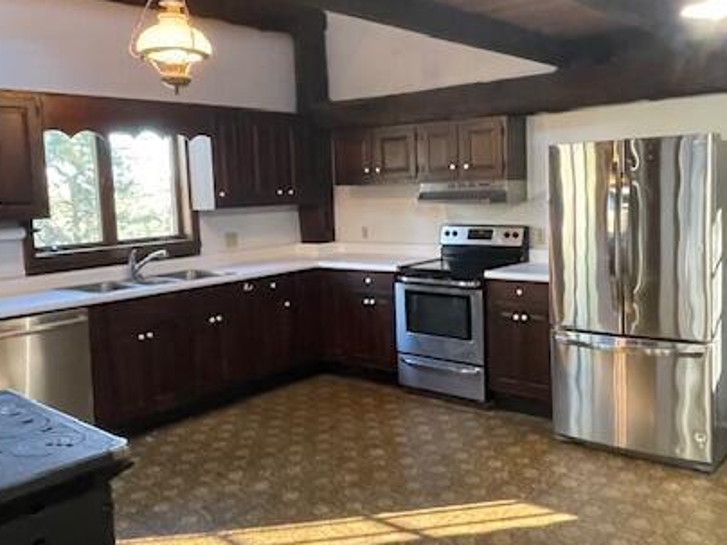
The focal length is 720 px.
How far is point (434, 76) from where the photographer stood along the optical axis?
17.5 ft

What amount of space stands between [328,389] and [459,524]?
7.44ft

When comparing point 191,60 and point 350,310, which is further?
point 350,310

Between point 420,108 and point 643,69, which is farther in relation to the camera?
point 420,108

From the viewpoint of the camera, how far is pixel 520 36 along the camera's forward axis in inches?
159

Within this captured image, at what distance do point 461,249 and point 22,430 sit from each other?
11.9 ft

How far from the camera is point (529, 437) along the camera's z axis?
165 inches

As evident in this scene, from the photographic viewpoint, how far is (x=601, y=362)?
3.84m

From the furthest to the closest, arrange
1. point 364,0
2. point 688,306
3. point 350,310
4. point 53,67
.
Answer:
1. point 350,310
2. point 53,67
3. point 688,306
4. point 364,0

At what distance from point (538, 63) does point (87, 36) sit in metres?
2.97

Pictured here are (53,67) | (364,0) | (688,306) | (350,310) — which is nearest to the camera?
(364,0)

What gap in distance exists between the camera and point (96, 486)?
2093 millimetres

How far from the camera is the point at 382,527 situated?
3209 millimetres

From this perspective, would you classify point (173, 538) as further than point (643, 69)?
No

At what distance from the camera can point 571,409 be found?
4.00 meters

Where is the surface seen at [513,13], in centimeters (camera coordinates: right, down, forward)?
(78, -135, 364)

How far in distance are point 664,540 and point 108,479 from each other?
222 cm

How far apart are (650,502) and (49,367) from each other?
3.22 meters

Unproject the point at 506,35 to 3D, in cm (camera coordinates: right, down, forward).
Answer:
(80, -132, 391)

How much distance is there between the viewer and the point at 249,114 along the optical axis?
549 centimetres

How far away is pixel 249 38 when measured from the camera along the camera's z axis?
18.6 feet

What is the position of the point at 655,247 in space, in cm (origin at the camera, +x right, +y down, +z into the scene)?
(149, -13, 355)

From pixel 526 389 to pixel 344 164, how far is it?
2.38m
